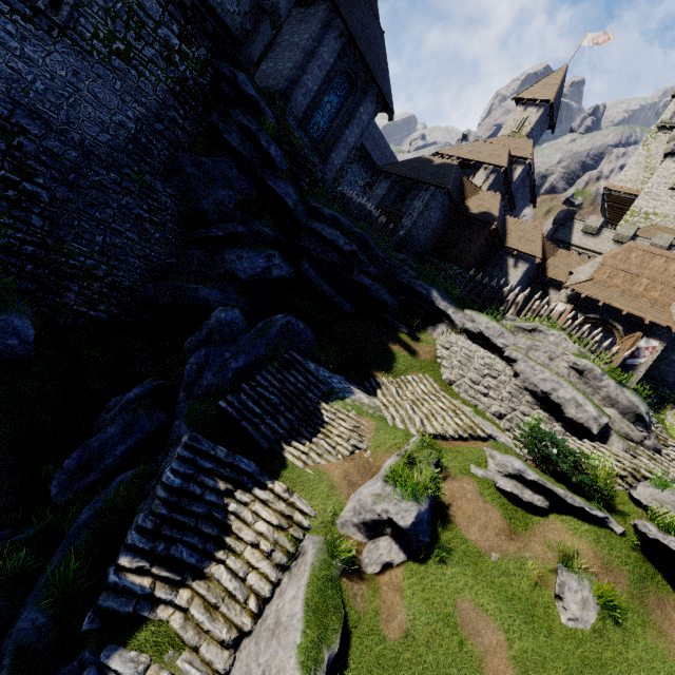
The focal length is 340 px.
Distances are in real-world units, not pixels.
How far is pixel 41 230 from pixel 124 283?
3367mm

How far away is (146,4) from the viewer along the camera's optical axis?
39.6ft

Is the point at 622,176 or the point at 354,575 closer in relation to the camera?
the point at 354,575

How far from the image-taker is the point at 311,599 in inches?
270

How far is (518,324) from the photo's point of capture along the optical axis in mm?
17438

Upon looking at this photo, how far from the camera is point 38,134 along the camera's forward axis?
11680 mm

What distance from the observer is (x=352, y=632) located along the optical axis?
6977 millimetres

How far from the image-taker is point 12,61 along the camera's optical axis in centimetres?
1077

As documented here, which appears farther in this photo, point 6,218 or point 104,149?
point 104,149

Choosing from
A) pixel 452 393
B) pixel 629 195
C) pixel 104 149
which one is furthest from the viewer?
pixel 629 195

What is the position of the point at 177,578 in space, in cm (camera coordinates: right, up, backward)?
(-336, -507, -709)

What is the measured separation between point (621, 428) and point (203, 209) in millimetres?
21040

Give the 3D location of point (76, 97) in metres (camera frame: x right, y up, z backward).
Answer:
(-9.35, 8.59, -12.09)

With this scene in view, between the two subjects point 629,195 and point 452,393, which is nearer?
point 452,393

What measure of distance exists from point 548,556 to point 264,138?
18.4m

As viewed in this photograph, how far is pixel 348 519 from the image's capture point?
28.8ft

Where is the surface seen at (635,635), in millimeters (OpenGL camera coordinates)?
(6652, -6652, -7535)

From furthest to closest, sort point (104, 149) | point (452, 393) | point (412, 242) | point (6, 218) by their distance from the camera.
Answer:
point (412, 242) → point (452, 393) → point (104, 149) → point (6, 218)

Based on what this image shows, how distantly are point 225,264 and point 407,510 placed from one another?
13.2 m

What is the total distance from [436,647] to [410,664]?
2.16 ft

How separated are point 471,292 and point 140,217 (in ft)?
59.1

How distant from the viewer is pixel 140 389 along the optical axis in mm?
12398

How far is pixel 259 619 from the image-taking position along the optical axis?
7102 mm
